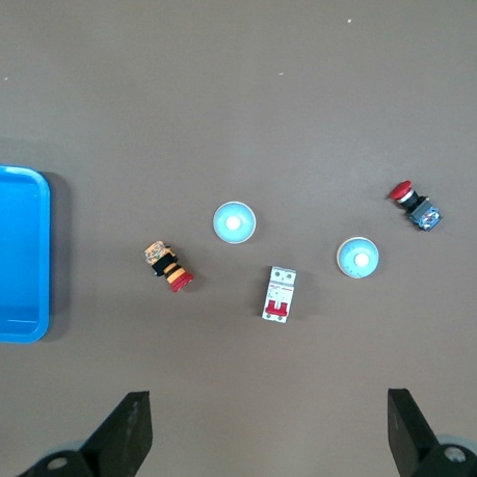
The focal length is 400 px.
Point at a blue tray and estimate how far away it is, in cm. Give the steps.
Position in the image: (5, 200)
Edges: (5, 166), (5, 341)
Size in the image = 341 - 166 = 175 px
True size: about 25.9 cm
Depth = focal length * true size / size in the image = 400 * 25.9 / 175 = 59.2 cm
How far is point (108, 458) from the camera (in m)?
0.116
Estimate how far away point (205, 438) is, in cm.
66.2
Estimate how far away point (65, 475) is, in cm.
9.9
